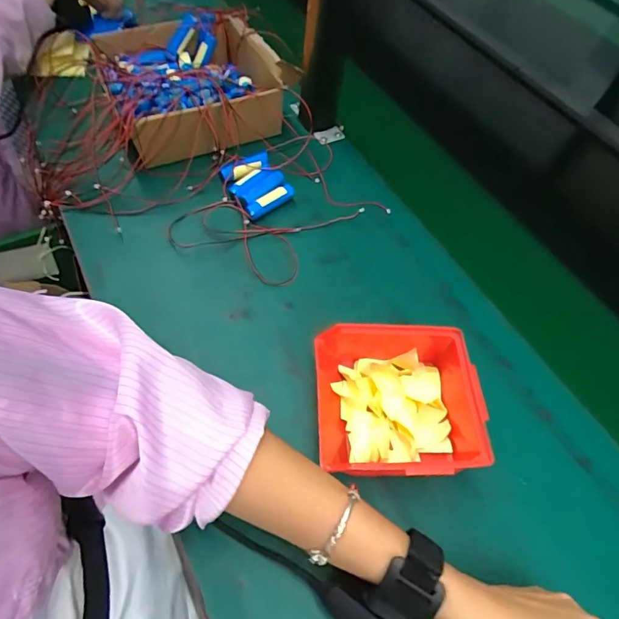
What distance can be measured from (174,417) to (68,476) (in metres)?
0.06

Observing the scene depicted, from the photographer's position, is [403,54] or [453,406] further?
[403,54]

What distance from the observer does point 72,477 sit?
9.85 inches

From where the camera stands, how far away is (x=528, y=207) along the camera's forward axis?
1483 mm

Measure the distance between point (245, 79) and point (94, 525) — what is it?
555mm

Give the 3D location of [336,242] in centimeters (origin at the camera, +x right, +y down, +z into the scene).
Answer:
(3.2, -8.2, 51.7)

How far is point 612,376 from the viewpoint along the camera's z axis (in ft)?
2.05

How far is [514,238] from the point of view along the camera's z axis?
0.64 meters

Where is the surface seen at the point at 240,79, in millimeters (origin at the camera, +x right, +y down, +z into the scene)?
(-95, -317, 582)

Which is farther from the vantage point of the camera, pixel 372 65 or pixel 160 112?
pixel 372 65

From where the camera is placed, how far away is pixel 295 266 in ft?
1.62

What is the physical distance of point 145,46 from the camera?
0.57 meters

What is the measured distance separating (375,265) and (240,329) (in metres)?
0.18

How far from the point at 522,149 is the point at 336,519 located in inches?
54.01

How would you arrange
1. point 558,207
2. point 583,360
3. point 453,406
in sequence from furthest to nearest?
point 558,207 > point 583,360 > point 453,406

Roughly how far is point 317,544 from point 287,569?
0.07 meters

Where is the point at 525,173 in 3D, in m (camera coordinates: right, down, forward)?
(0.704, -0.443, 1.384)

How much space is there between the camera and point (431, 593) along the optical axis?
26.0 cm

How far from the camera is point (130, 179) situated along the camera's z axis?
51.1 cm

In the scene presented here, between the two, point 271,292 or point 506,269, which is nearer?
point 271,292

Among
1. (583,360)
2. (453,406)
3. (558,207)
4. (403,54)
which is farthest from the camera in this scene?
(558,207)

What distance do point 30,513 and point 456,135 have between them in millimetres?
1418

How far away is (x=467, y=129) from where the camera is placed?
1.30m
